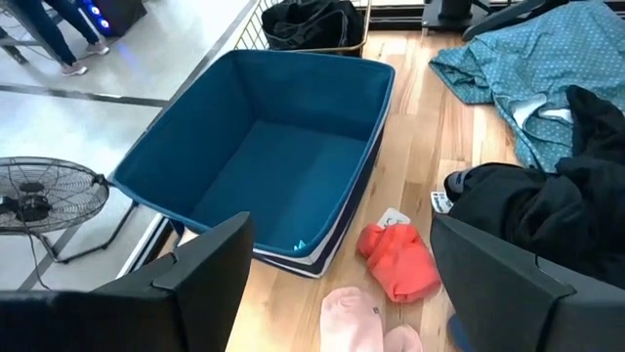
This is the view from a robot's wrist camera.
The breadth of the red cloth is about 67 mm.
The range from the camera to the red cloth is 366 mm.
